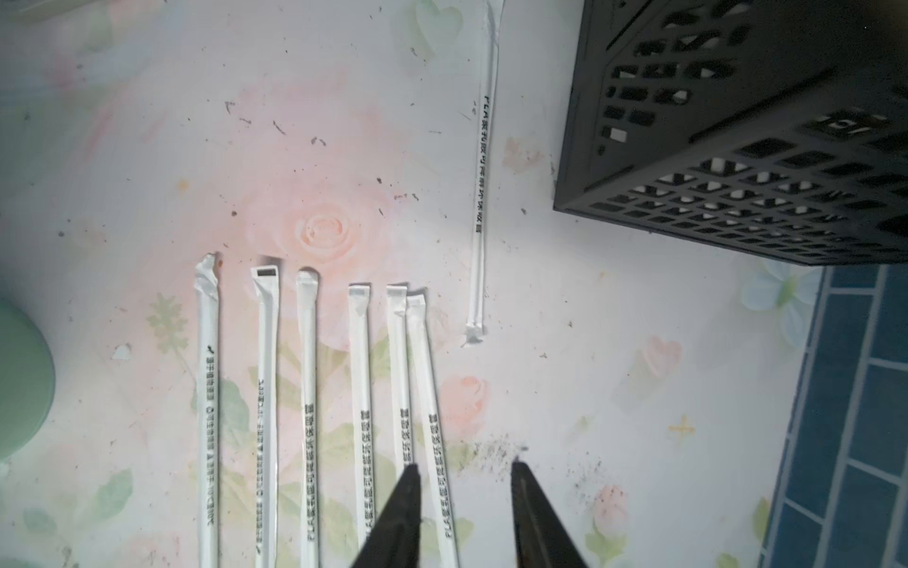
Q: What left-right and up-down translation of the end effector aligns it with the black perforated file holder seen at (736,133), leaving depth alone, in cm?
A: right: 10.2 / up: 8.5
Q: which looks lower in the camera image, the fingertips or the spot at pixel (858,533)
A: the spot at pixel (858,533)
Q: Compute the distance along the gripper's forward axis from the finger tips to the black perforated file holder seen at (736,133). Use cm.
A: 7.0
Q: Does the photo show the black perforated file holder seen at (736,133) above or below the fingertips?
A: above
